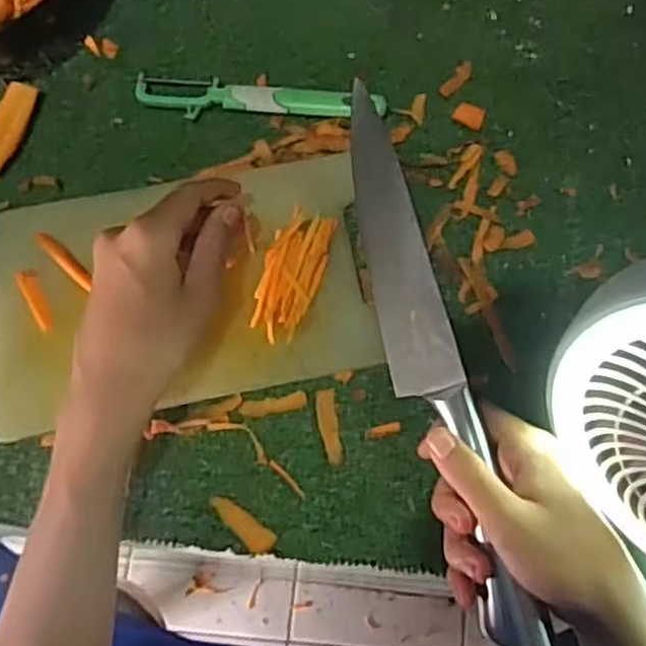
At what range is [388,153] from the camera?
1.355 feet

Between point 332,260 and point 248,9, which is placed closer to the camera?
point 332,260

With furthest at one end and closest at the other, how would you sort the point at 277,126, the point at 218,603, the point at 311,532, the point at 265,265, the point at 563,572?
the point at 218,603, the point at 277,126, the point at 265,265, the point at 311,532, the point at 563,572

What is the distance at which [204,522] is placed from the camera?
0.409 m

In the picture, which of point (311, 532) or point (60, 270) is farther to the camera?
point (60, 270)

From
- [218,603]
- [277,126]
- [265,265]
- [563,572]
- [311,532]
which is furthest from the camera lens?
[218,603]

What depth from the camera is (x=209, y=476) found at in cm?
41.7

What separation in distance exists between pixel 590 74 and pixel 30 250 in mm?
405

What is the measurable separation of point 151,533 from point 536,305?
0.844 ft

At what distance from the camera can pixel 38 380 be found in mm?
437

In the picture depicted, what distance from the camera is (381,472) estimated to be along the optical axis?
0.411 m

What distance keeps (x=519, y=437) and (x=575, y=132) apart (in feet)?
0.800

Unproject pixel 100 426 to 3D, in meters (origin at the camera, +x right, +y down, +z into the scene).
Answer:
(-0.104, 0.048, 0.357)

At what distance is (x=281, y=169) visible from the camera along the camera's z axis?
473 millimetres

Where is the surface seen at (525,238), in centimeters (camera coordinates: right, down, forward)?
(13.2, -5.5, 46.1)

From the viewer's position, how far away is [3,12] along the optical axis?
48.5 cm

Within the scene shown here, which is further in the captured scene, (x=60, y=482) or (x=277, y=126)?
(x=277, y=126)

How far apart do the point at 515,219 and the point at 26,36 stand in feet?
1.226

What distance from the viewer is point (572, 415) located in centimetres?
35.7

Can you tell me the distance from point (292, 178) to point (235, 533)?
0.219 metres

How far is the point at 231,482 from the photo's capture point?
0.415m

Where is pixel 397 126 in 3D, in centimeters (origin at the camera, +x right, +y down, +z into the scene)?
(5.1, -13.6, 49.2)

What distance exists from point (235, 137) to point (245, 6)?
0.117 metres
